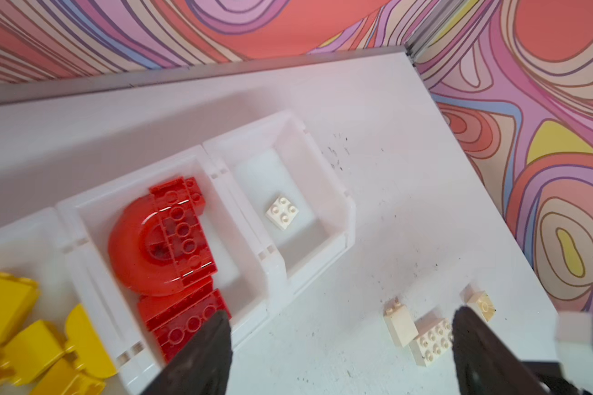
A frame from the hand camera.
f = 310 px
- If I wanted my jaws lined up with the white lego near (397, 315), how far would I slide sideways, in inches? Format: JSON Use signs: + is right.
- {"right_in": 3}
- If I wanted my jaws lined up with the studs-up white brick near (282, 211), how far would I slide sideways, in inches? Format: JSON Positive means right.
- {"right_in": -3}
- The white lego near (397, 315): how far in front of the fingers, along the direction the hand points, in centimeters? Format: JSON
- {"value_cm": 21}
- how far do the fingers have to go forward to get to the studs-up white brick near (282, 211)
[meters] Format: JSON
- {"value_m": 0.26}
